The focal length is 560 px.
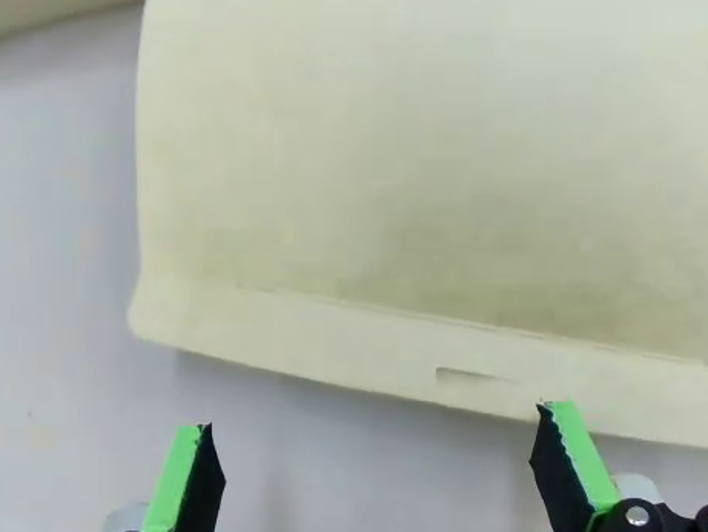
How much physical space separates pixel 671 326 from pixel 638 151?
0.049 metres

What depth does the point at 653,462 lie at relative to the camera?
190 millimetres

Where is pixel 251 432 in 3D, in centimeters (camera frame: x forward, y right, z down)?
(21.4, -4.1, 6.7)

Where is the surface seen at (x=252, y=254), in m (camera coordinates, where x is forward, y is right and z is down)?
(0.164, -0.030, -0.004)

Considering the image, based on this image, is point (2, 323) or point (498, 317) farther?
point (2, 323)

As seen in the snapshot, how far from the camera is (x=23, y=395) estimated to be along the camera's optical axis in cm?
23.0

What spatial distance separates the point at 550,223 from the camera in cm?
14.2

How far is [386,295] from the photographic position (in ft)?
0.518

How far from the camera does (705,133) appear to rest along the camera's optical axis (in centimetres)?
13.3

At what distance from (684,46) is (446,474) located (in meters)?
0.171

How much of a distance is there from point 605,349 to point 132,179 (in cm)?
21.0

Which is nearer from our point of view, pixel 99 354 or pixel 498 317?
pixel 498 317

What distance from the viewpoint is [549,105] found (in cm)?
14.3

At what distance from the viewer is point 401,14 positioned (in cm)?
15.4

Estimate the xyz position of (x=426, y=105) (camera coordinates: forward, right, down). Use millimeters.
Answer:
(149, 20, -45)

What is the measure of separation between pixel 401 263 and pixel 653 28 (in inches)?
4.15

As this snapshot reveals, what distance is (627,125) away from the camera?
13.8 centimetres

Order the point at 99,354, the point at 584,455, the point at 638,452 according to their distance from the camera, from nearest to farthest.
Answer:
1. the point at 584,455
2. the point at 638,452
3. the point at 99,354

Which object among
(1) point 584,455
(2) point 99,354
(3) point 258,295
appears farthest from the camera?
(2) point 99,354

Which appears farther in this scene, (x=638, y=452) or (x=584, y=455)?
(x=638, y=452)

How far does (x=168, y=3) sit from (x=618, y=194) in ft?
0.500

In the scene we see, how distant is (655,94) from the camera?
13.7cm

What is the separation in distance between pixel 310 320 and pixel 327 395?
6.3cm
